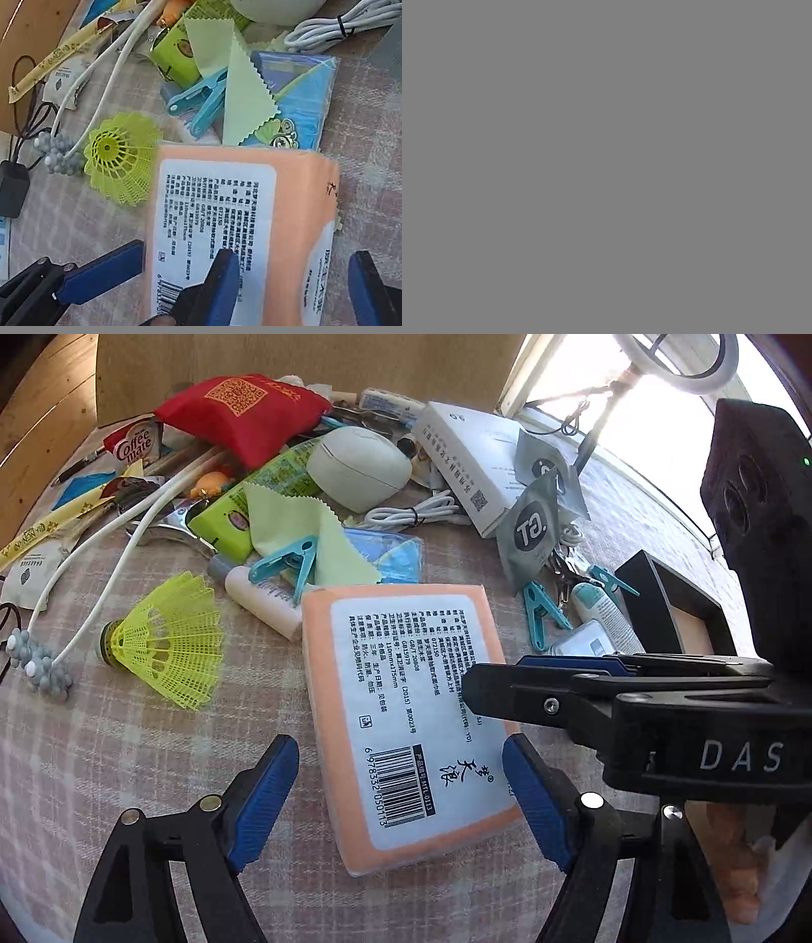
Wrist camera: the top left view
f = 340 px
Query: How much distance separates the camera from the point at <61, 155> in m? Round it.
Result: About 0.29 m
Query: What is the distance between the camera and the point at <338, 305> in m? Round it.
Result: About 0.14 m
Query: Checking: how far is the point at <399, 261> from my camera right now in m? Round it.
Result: About 0.13 m
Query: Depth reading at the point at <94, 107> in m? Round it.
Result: About 0.33 m
